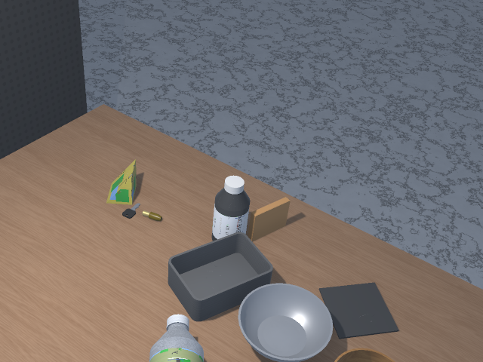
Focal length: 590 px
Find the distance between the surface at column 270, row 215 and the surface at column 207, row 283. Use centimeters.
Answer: 16
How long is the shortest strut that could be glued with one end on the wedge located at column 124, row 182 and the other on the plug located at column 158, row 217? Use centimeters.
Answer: 3
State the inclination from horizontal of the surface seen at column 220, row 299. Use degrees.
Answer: 90
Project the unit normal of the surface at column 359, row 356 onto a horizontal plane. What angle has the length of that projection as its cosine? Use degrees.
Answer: 0
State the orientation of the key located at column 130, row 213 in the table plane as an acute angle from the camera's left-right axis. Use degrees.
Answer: 62
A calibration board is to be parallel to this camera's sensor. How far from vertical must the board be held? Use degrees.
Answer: 38
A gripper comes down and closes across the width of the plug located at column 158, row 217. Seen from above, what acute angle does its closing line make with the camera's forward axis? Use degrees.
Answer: 22
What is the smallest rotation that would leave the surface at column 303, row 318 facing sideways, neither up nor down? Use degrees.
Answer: 51
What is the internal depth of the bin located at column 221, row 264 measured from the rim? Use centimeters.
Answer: 4
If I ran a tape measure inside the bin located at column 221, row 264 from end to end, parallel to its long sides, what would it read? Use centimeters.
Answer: 13
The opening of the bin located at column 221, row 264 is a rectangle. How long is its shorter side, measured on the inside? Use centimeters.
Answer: 9
